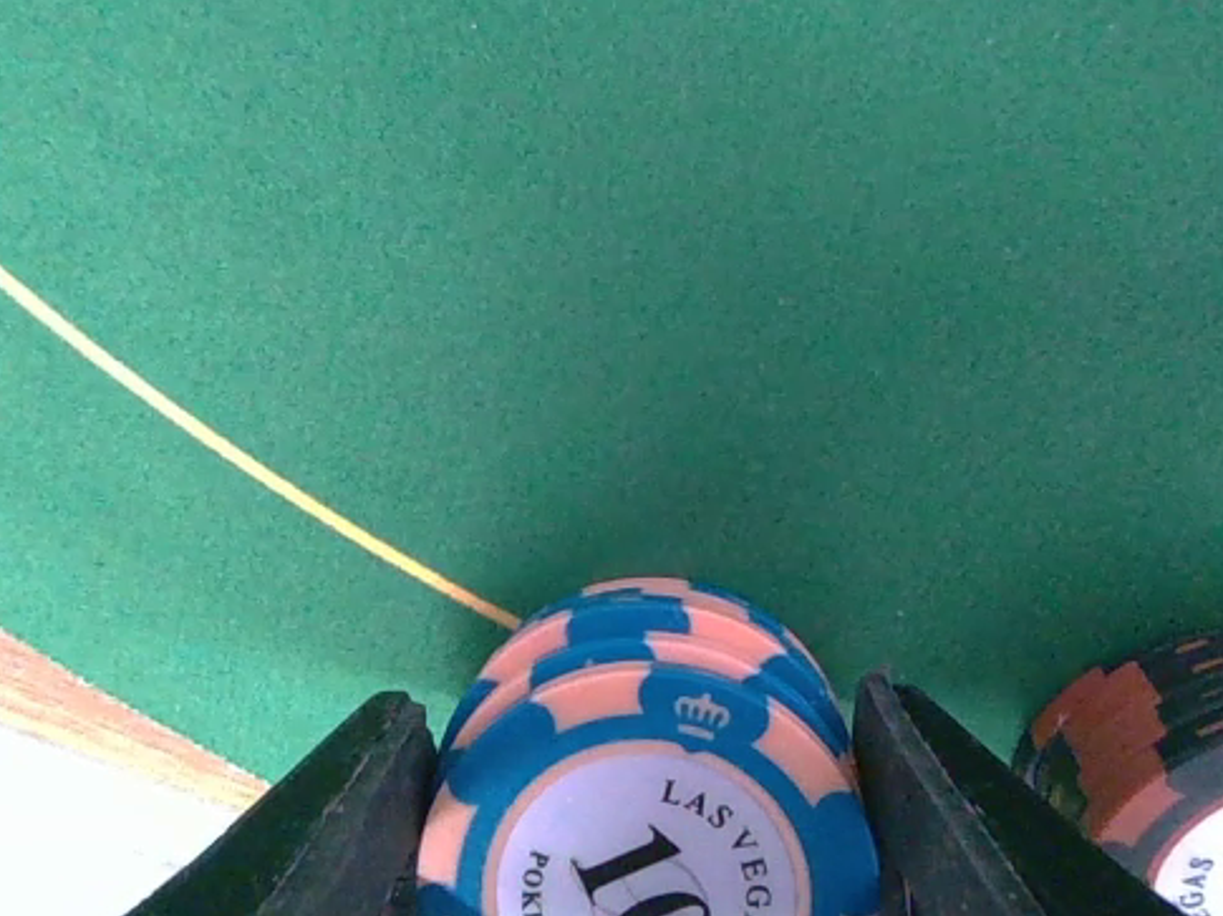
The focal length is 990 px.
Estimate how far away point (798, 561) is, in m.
0.096
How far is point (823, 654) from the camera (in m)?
0.101
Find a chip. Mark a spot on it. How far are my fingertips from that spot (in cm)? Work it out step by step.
Where the fingertips would meet: at (646, 744), depth ≈ 9.6 cm
Chip: at (646, 836), depth ≈ 8.2 cm
Forward = object depth − fingertip depth = 8.2 − 9.6 = -1.4 cm
Right of the fingertips ≈ 0.0 cm
Down from the fingertips ≈ 0.3 cm
Straight-line distance = √(forward² + right² + down²) = √((-1.4)² + 0.0² + 0.3²) = 1.4 cm
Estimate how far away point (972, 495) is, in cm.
9.2
